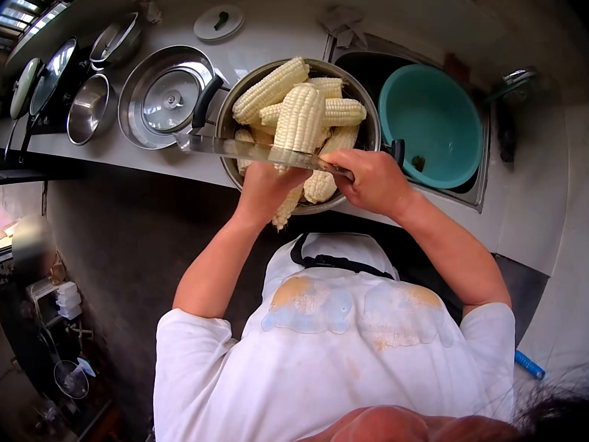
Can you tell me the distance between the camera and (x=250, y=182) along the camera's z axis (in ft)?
0.99

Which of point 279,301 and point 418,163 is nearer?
point 279,301

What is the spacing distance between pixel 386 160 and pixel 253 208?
17.7cm

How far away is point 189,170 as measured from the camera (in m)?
0.56

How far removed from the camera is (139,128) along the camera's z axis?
49.8cm

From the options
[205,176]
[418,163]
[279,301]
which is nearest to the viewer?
[279,301]

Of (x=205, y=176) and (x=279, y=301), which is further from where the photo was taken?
(x=205, y=176)

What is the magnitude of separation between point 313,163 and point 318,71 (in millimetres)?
219

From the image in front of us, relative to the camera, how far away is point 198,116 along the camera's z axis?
0.37 m

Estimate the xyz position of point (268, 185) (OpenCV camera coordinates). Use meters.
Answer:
(-0.033, -0.044, 0.288)

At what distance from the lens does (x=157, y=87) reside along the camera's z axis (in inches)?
18.93

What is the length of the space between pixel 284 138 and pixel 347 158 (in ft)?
0.30

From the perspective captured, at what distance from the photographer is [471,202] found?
1.835ft

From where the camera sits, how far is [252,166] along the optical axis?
309 millimetres

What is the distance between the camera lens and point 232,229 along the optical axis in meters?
0.30

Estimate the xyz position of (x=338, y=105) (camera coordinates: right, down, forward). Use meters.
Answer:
(0.080, -0.206, 0.374)

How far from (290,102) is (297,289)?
0.24 m

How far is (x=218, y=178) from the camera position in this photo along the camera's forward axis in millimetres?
566

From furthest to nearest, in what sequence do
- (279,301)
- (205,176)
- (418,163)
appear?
(418,163) → (205,176) → (279,301)

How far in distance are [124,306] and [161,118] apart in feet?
5.55

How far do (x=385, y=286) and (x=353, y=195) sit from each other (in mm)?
128

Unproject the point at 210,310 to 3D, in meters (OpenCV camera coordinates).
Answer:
(-0.121, 0.130, 0.304)
